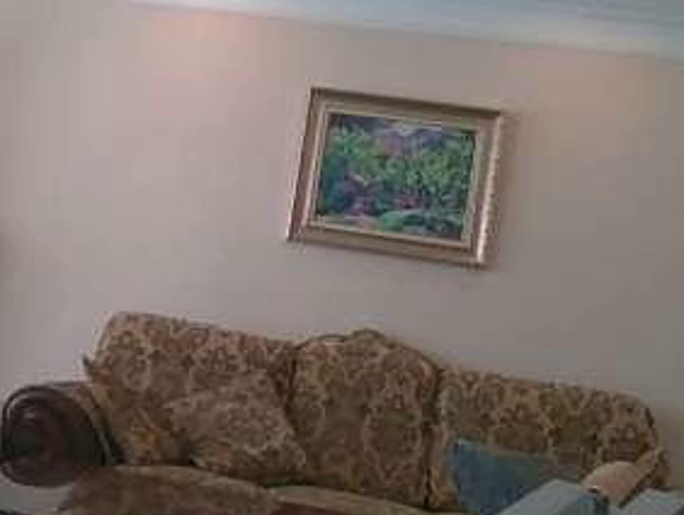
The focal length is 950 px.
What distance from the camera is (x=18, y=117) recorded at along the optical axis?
398.5 cm

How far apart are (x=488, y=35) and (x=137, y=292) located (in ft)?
5.910

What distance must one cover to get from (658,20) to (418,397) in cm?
182.2

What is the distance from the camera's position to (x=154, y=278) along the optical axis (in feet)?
12.849

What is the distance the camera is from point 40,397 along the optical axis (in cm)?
291.2

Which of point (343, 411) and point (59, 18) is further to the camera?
point (59, 18)

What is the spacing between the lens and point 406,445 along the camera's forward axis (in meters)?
3.543

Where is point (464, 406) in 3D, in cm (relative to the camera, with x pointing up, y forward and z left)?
(-53.9, 358.3, -42.8)

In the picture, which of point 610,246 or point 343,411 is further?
point 610,246

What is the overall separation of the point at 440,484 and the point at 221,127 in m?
1.696

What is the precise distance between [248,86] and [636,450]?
6.685 feet

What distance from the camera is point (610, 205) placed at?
397.7cm

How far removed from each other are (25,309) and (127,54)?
3.889ft

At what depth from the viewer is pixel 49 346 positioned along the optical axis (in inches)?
152.58

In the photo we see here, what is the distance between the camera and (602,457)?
3.516m

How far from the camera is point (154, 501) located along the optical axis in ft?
7.158

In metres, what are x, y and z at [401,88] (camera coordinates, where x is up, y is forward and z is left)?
(0.700, 4.024, -0.232)

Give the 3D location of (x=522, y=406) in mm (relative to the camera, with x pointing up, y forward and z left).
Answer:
(-533, 3577, -629)

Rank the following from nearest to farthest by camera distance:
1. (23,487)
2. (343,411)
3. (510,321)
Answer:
(23,487)
(343,411)
(510,321)

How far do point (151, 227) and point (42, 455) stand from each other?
1284mm

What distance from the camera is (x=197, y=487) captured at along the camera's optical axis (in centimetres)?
257.9

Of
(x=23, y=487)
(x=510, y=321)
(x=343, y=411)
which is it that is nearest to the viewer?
(x=23, y=487)
